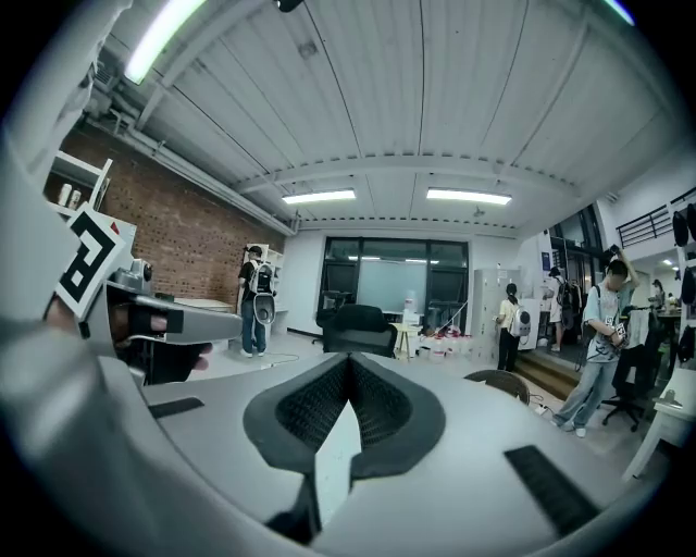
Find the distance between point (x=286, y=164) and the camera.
2.15 m
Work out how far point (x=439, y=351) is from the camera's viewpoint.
2.65 m
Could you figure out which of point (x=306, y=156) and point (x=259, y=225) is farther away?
point (x=259, y=225)
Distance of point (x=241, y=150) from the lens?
1.76 m
